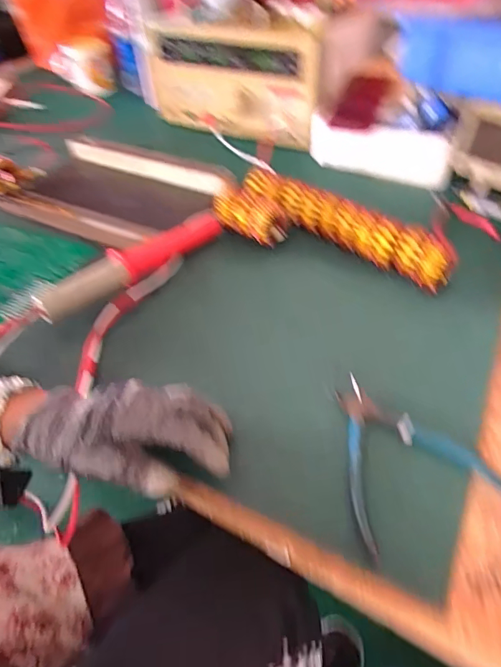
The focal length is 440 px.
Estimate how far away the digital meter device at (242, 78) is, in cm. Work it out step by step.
Endpoints: (149, 79), (318, 79)
True size: about 29.5 cm
Size in pixels = 318 - 149 = 169 px
Distance = focal length * true size / size in pixels = 440 * 29.5 / 169 = 76.8 cm
